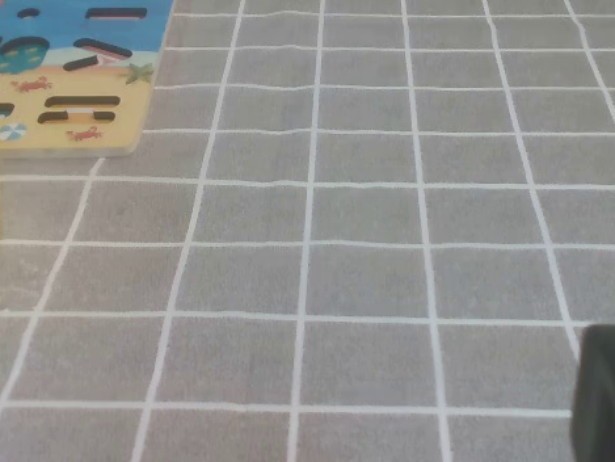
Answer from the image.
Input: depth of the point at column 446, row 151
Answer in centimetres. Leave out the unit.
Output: 37.0
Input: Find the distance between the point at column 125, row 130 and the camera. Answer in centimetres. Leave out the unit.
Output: 38.7
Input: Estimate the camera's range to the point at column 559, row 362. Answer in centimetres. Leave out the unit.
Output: 27.4
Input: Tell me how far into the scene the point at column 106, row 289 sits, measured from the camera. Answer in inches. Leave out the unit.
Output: 12.4
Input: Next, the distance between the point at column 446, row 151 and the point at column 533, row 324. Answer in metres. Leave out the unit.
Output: 0.111
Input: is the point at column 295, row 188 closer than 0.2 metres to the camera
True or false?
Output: False.
